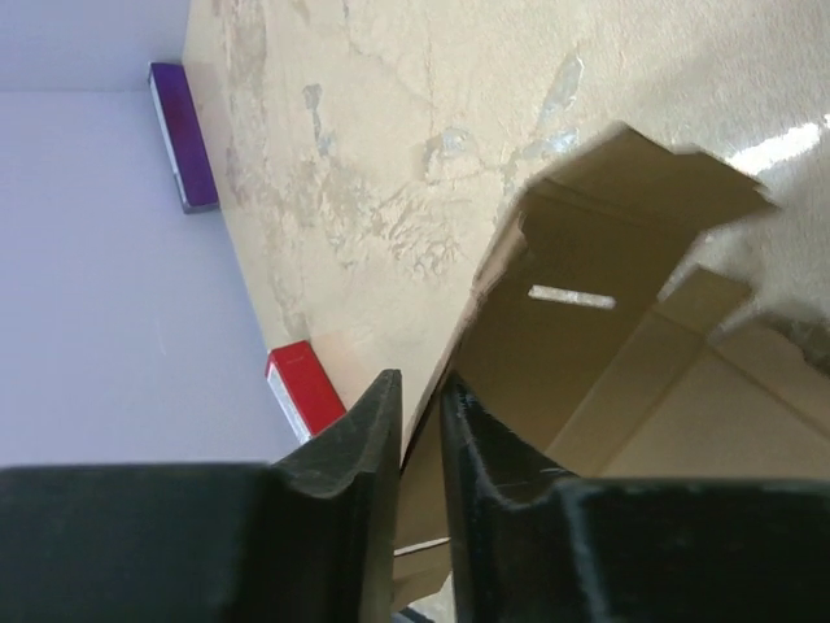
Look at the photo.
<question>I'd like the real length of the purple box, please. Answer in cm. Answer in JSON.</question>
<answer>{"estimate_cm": 19.5}</answer>
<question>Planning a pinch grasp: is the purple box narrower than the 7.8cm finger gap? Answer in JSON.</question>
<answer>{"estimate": true}</answer>
